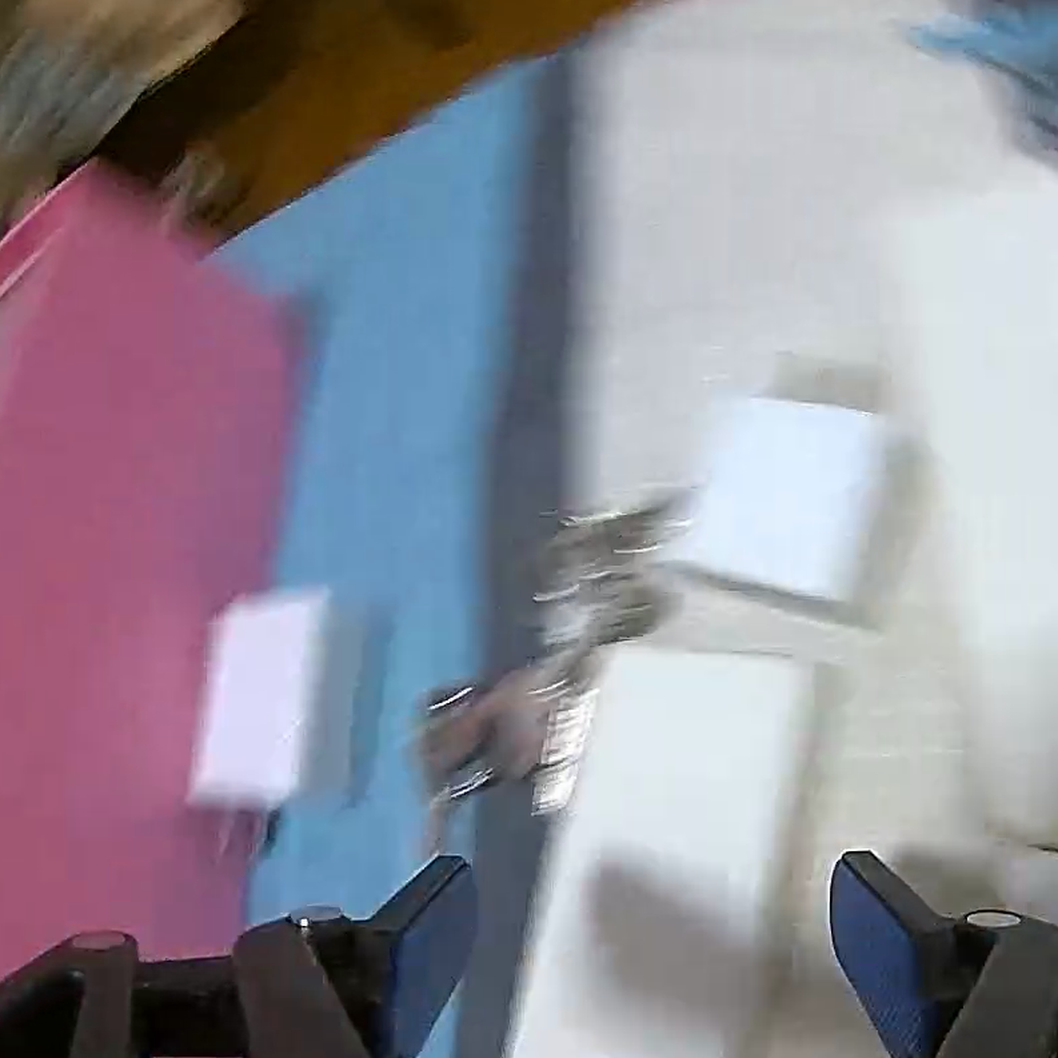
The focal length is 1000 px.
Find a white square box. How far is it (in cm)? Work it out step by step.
Location: (798, 502)
Edges: (699, 475), (886, 525)
Size in the image = √((886 - 699)² + (525 - 475)²) = 194 px
Real size ≈ 4.1 cm
Distance = focal length · real size / size in the image = 1000 · 4.1 / 194 = 21.1 cm
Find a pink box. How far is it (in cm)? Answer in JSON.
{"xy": [64, 527], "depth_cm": 24.3}
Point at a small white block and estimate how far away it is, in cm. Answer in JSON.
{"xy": [263, 690], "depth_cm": 25.7}
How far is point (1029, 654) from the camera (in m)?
0.172
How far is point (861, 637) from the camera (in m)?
0.199
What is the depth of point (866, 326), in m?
0.215
